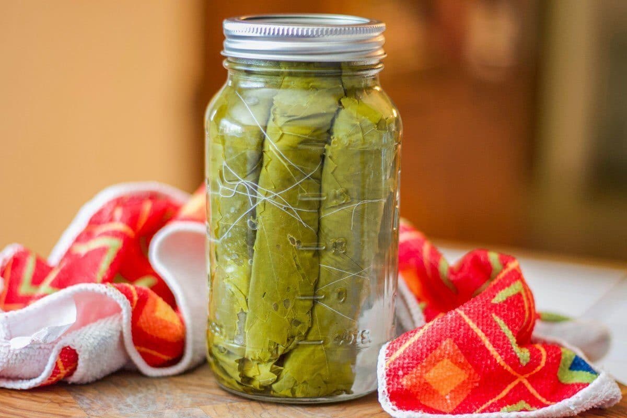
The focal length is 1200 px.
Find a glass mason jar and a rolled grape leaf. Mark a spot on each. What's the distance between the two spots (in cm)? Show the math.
Glass mason jar: at (303, 209), depth ~ 70.4 cm
Rolled grape leaf: at (288, 222), depth ~ 70.5 cm
Difference across the image ~ 1.1 cm
Depth difference = 70.5 - 70.4 = 0.1 cm
Straight-line distance = sqrt(difference across the image**2 + depth difference**2) = sqrt(1.1**2 + 0.1**2) = 1.1 cm
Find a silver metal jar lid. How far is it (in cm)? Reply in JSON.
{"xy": [303, 37], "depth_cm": 68.5}
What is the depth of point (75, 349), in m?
0.753
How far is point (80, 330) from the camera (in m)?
0.761
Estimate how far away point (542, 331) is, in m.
0.853
